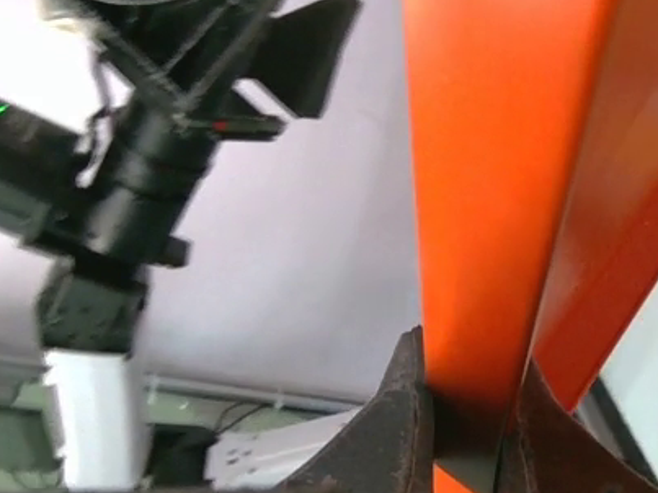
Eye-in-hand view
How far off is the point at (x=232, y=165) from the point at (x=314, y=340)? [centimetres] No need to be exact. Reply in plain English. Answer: The straight-line distance between the point at (x=314, y=340) and the point at (x=232, y=165) is 27 centimetres.
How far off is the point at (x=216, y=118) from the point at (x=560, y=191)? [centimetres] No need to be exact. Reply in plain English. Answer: The straight-line distance between the point at (x=560, y=191) and the point at (x=216, y=118) is 34 centimetres.
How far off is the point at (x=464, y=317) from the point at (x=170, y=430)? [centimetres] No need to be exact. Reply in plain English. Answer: The straight-line distance between the point at (x=170, y=430) and the point at (x=464, y=317) is 63 centimetres.
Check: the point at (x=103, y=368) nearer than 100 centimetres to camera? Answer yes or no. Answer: yes
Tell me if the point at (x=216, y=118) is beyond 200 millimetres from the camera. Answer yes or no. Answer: yes
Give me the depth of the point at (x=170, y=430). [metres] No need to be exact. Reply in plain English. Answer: Measured from the camera, the point at (x=170, y=430) is 0.68 metres away.
